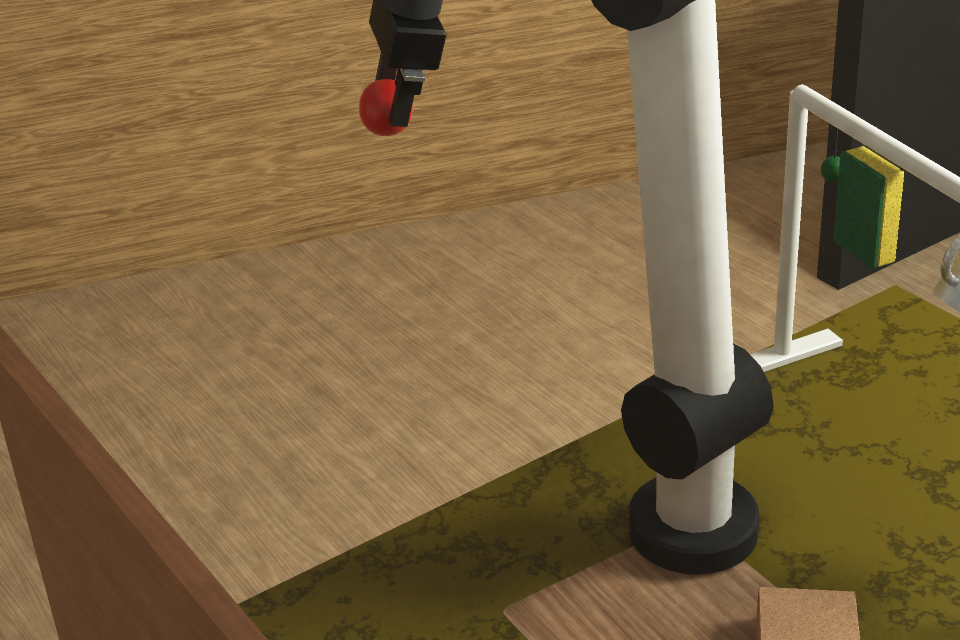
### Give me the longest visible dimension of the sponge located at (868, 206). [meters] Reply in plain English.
Judging from the image, the sponge located at (868, 206) is about 0.12 metres long.

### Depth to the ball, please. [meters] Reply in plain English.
The camera depth at the ball is 1.69 metres.

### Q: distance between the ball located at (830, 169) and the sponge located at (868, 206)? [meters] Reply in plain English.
Measured in 3D, the distance from the ball located at (830, 169) to the sponge located at (868, 206) is 0.09 metres.

